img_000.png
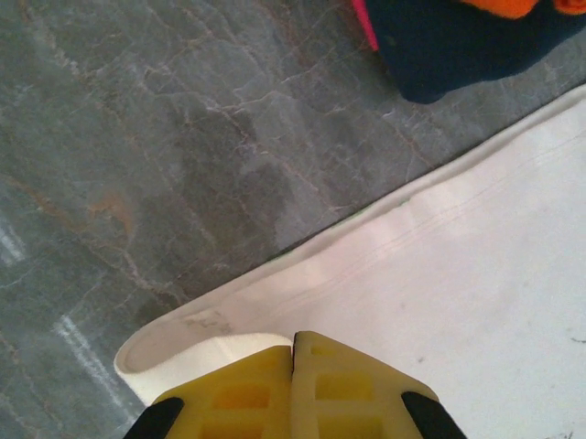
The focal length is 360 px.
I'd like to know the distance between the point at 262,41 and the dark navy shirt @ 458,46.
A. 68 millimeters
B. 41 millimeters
A.

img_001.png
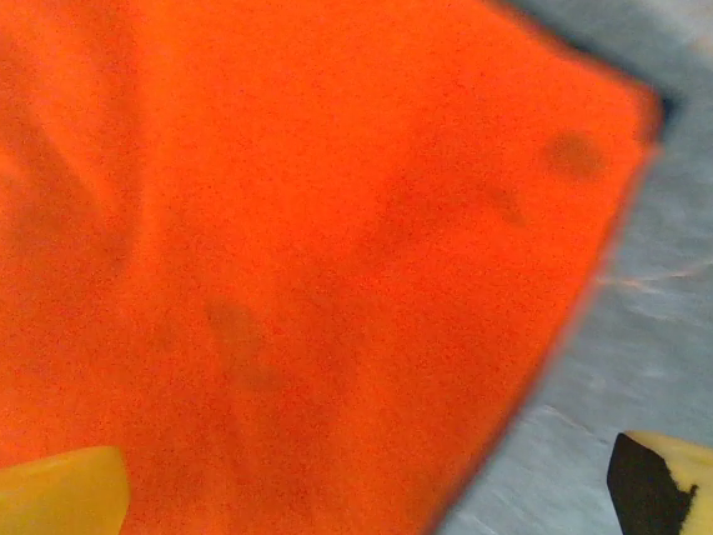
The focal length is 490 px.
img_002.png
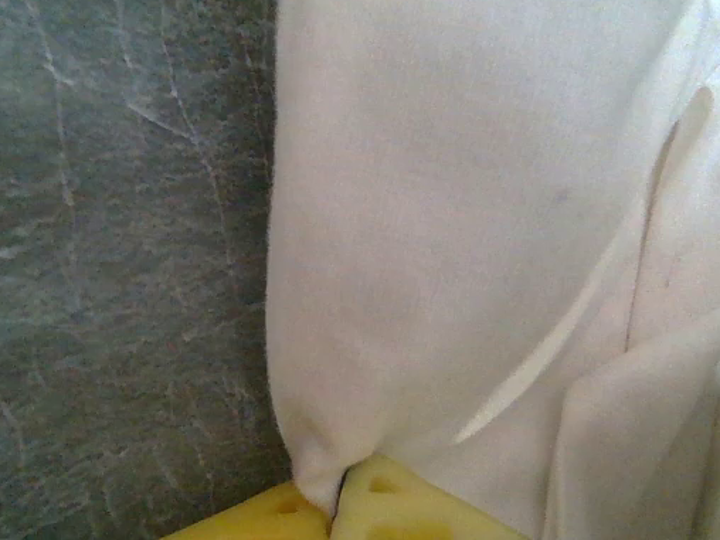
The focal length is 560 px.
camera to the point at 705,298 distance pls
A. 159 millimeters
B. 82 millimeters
A.

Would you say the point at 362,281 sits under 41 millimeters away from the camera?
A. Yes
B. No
B.

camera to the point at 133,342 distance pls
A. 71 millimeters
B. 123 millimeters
A.

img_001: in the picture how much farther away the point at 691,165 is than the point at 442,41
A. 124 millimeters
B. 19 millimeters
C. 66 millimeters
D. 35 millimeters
A.

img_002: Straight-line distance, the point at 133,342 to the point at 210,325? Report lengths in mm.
11 millimeters.

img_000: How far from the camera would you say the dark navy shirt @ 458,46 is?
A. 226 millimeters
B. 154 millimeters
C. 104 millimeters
C.

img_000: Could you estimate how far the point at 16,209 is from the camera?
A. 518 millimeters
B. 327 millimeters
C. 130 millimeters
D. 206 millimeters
C.

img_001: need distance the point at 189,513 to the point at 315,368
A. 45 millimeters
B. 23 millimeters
A.

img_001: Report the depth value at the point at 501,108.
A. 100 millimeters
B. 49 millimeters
A.

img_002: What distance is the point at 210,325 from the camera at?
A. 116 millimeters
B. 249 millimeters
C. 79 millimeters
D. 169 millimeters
C.

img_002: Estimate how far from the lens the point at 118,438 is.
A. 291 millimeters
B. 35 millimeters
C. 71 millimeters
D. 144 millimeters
C.

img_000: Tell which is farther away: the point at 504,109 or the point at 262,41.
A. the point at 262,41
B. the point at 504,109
B.

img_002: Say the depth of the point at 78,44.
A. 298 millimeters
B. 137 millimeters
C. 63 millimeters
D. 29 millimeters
C.

